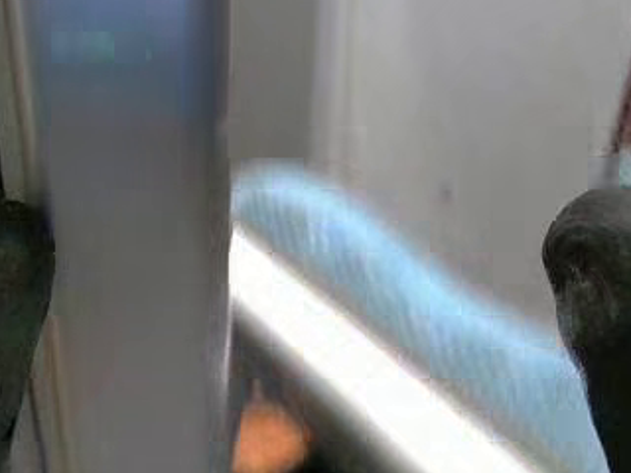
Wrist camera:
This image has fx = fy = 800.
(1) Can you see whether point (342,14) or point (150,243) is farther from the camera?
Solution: point (342,14)
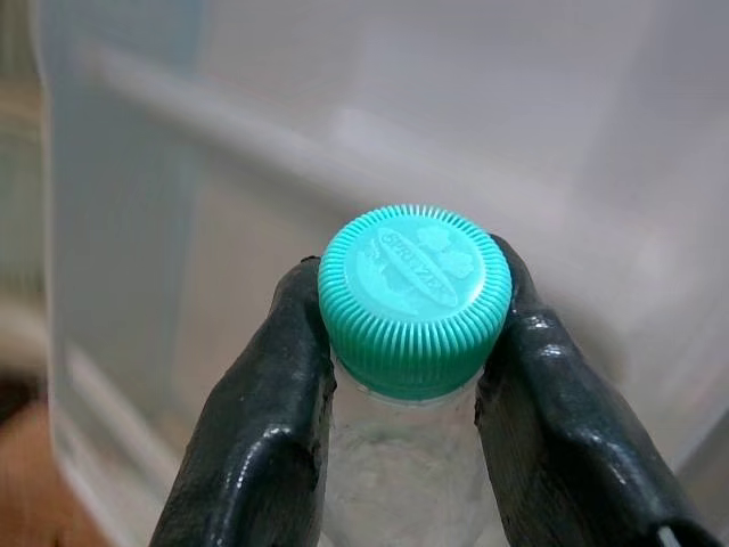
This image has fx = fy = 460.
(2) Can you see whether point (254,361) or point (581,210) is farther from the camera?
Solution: point (581,210)
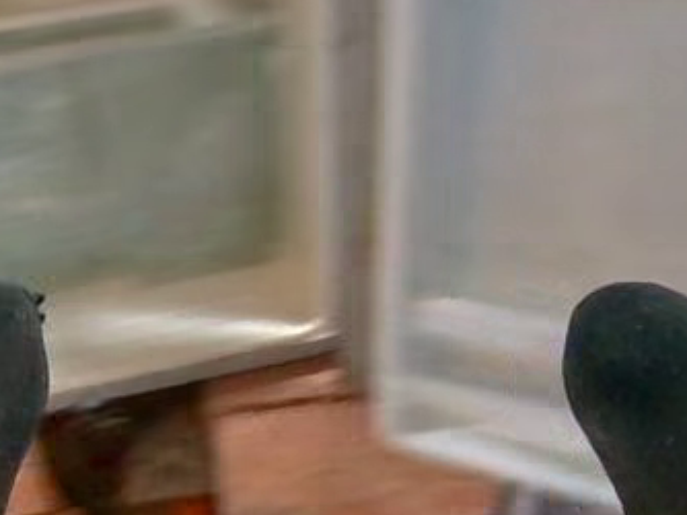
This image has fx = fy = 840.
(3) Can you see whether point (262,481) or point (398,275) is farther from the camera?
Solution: point (262,481)
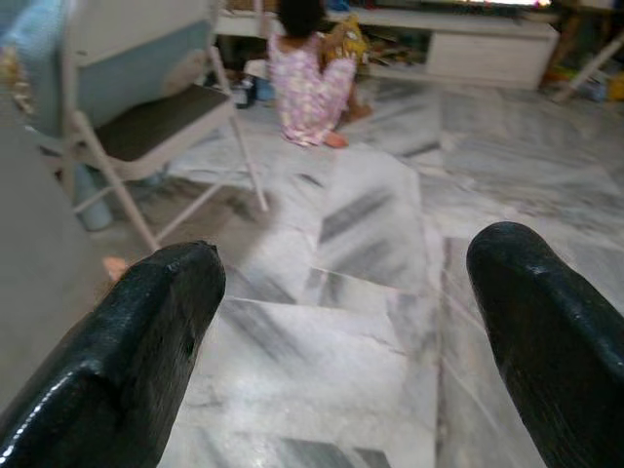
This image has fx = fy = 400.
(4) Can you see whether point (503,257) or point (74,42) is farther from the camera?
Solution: point (74,42)
